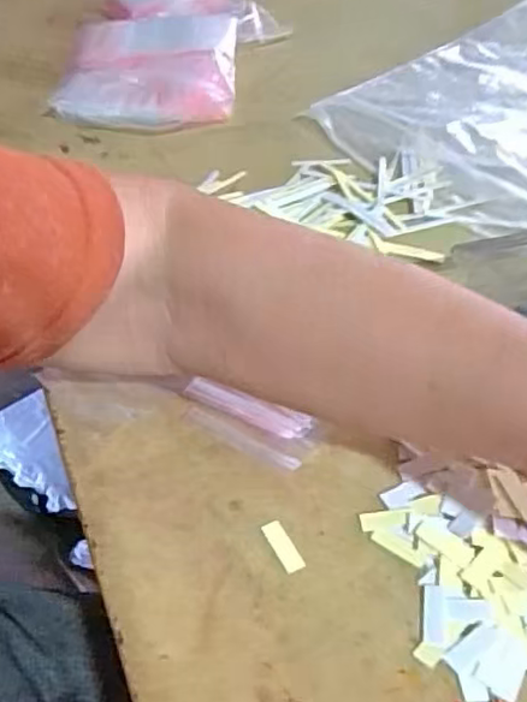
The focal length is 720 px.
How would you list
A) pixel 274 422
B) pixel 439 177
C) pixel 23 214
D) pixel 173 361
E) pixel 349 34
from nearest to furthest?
1. pixel 23 214
2. pixel 173 361
3. pixel 274 422
4. pixel 439 177
5. pixel 349 34

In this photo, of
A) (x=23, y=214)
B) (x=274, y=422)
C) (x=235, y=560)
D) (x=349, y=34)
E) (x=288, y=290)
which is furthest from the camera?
(x=349, y=34)

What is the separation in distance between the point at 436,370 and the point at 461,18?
77.2 centimetres

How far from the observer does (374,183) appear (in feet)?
1.912

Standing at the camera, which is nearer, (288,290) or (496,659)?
(288,290)

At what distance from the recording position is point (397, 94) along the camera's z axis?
67.9 cm

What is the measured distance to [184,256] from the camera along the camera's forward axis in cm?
29.4

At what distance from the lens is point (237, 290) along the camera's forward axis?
0.971 ft

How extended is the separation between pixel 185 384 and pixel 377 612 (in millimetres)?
167

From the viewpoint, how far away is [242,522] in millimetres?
378

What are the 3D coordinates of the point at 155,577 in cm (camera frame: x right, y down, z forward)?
(-5.5, 11.2, 35.3)

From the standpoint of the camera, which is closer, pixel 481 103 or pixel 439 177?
pixel 439 177

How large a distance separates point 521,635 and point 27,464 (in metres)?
1.008

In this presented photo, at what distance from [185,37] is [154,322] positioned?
1.685 feet

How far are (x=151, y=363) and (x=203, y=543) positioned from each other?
10.4 cm

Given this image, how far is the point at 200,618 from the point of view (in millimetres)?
340

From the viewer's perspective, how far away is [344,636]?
1.116 feet

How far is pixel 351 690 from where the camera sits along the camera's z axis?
12.73 inches

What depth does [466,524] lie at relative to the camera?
374mm

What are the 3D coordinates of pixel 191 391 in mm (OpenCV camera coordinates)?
(-45, 24, 431)

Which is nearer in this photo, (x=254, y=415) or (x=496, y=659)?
(x=496, y=659)

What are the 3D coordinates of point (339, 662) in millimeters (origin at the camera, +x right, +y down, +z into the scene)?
(32, 140, 332)

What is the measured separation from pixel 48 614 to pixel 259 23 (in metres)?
0.611
